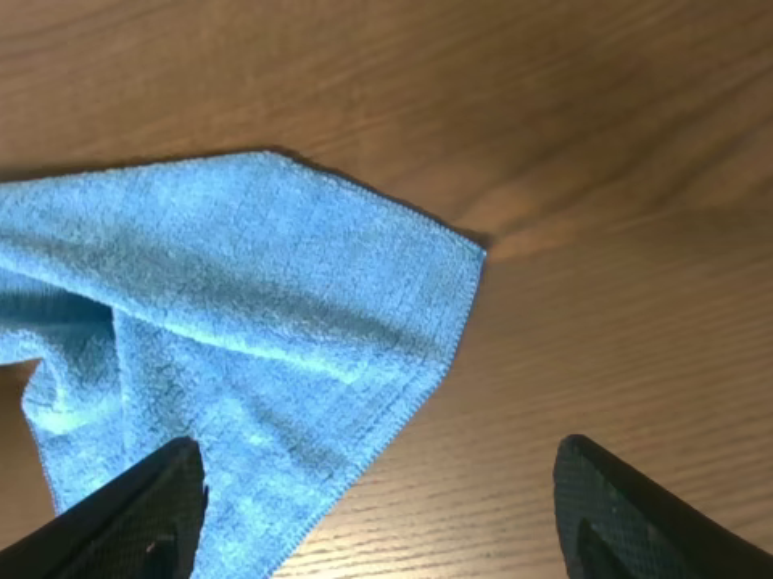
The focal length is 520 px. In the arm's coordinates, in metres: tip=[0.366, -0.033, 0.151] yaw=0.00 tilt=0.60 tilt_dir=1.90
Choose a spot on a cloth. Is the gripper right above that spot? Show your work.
Cloth: at (232, 298)
Spot straight below the gripper: (444, 403)
Offset right in the image ~ -0.104 m
Offset up in the image ~ 0.050 m
Image right, in the arm's axes = (cos(yaw), sin(yaw)) = (cos(0.00), sin(0.00)) = (1.000, 0.000)
Image up, in the arm's axes = (-sin(yaw), cos(yaw)) = (0.000, 1.000)
Move = offset right * image right + offset up * image up = -0.104 * (1.000, 0.000) + 0.050 * (0.000, 1.000) = (-0.104, 0.050) m
Target = tip + move = (0.366, -0.033) + (-0.104, 0.050) = (0.262, 0.017) m
Distance to move = sqrt((-0.104)**2 + 0.050**2) = 0.115 m
Lined up (within 0.02 m)? 0.115 >= 0.02, so no
